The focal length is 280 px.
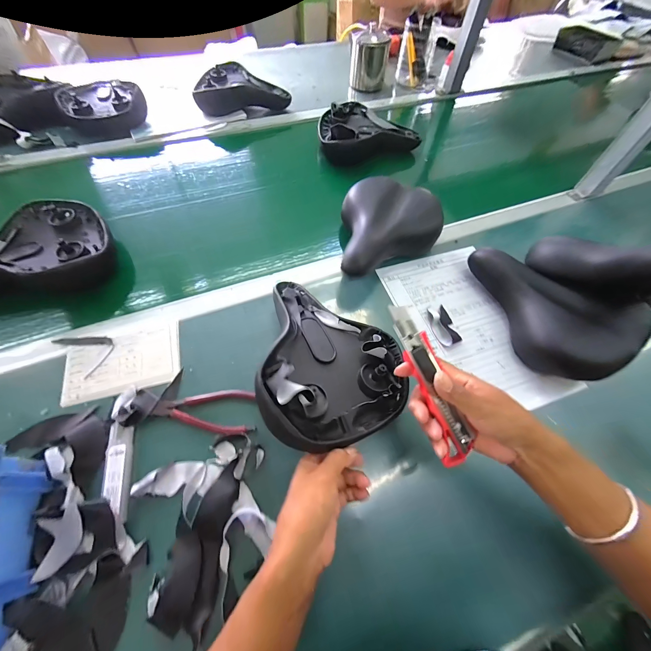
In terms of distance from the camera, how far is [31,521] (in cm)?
29.0

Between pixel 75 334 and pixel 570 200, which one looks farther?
pixel 570 200

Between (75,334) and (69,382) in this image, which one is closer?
(69,382)

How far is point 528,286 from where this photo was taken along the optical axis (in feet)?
1.403

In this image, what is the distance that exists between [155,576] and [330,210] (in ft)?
2.482

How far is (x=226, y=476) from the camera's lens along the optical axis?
0.317 metres

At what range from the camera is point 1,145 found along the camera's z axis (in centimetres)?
68.4

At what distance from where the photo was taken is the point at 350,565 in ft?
1.208

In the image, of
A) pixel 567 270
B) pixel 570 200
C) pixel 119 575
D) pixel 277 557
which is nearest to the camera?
pixel 277 557

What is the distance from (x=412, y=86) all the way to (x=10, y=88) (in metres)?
1.144

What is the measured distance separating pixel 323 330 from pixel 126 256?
18.51 inches

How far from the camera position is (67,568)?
0.924ft

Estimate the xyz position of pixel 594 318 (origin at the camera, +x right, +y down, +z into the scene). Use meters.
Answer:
(0.373, -0.010, 0.385)

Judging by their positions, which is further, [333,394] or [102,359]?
[102,359]

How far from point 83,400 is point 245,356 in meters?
0.215

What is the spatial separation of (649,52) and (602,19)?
26.4 centimetres

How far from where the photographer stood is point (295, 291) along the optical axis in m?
0.420

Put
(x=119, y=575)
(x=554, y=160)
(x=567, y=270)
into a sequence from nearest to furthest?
(x=119, y=575) → (x=567, y=270) → (x=554, y=160)

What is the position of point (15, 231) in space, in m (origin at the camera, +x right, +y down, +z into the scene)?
(-0.520, -0.157, 0.466)

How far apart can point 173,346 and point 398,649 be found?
46.8cm

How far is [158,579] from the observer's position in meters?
0.280

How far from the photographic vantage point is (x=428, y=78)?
3.058ft

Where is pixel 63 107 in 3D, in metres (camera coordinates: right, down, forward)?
(-0.634, -0.527, 0.673)
